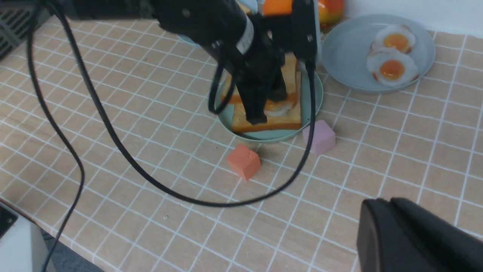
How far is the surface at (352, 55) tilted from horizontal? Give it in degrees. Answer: 1 degree
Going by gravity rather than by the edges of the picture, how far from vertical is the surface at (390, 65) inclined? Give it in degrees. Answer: 82 degrees
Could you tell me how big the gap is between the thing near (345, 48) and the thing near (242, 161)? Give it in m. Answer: 0.201m
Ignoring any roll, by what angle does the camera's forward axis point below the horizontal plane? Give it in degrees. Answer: 54 degrees
